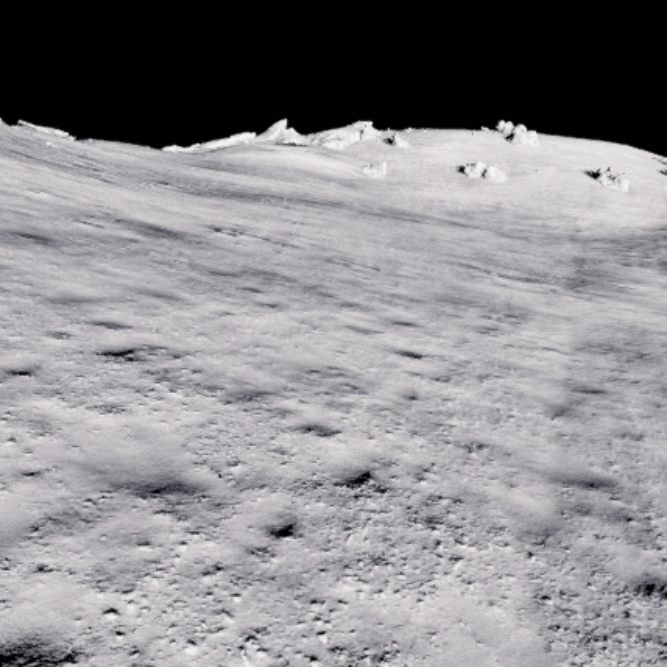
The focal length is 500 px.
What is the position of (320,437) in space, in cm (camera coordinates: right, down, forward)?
(-19, 138, 690)

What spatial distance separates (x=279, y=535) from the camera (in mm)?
5059

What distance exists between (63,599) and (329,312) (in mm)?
8596

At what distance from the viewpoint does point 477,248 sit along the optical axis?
2887cm

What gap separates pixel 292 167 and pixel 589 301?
52.9 m

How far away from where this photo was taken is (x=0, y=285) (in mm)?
8894

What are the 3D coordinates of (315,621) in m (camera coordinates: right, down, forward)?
(-0.15, 2.32, 4.26)

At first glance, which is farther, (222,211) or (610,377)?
(222,211)

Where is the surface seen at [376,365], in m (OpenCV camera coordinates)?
(0.81, 0.58, 9.67)

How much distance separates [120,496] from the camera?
16.6 ft

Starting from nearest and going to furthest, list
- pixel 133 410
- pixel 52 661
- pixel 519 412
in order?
pixel 52 661
pixel 133 410
pixel 519 412

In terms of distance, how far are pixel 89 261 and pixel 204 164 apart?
45.1 metres

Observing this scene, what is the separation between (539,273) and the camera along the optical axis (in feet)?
81.8

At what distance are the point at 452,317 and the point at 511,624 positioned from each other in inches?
392

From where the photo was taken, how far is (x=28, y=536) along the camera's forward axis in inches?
172

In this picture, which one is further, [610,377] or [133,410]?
[610,377]

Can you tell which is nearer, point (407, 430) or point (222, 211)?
point (407, 430)

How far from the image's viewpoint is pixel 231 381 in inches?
306

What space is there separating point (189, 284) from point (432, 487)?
739 centimetres

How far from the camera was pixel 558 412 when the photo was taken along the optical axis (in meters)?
9.57

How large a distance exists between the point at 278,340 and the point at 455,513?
4.82m

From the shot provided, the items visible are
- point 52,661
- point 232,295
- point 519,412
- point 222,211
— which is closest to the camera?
point 52,661

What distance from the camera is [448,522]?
5.84 metres
